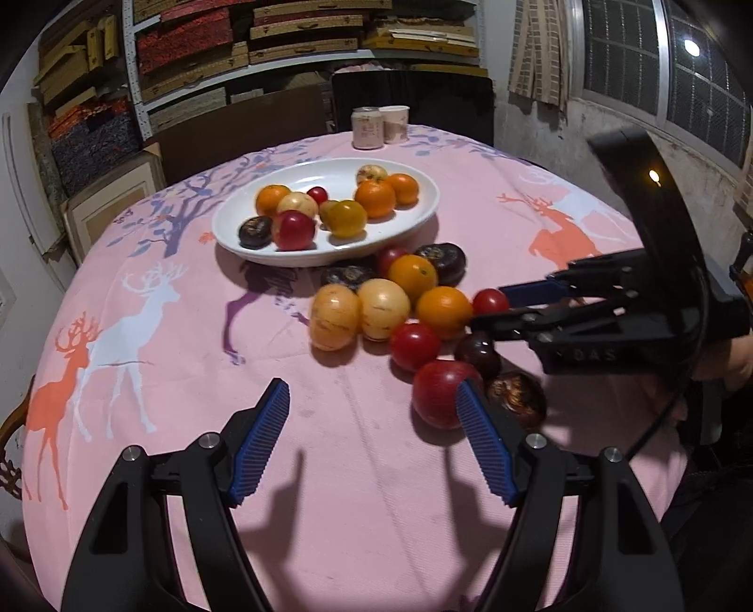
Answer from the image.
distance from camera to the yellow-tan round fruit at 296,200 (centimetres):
27.2
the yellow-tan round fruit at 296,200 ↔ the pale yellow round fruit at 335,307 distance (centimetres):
15.5
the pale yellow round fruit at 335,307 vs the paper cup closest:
pale yellow round fruit
